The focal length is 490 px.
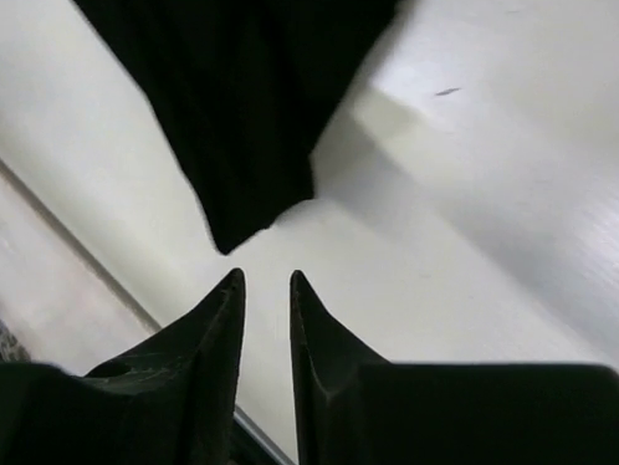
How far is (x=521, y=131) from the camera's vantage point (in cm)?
17.3

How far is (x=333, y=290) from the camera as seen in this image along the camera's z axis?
276 millimetres

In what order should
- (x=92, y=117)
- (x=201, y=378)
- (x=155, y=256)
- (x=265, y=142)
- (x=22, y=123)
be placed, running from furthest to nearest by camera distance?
(x=22, y=123)
(x=155, y=256)
(x=92, y=117)
(x=265, y=142)
(x=201, y=378)

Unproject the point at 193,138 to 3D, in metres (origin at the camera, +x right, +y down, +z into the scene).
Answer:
(-0.067, -0.054, 0.278)

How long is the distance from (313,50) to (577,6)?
97mm

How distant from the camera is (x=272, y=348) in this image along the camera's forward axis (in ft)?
1.136

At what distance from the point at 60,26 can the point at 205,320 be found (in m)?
0.299

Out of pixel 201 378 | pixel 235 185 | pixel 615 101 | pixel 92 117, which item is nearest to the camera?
pixel 201 378

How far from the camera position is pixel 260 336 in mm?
349

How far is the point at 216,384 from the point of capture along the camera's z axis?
0.283ft

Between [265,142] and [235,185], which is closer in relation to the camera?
[265,142]

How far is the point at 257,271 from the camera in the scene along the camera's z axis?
1.021 feet

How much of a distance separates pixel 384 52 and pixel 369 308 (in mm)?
135

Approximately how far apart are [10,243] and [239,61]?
0.523 metres

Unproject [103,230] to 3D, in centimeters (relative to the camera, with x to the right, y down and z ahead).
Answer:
(-18.3, -0.2, 42.4)

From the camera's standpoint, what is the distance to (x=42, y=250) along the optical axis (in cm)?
53.7

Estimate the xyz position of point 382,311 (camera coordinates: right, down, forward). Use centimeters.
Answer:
(3.8, 4.1, 26.1)

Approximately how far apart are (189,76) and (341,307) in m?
0.152

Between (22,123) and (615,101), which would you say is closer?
(615,101)

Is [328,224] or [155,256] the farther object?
[155,256]

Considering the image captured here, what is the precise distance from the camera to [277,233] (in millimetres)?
281

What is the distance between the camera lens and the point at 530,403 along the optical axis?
0.033 m

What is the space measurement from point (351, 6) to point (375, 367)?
0.177m
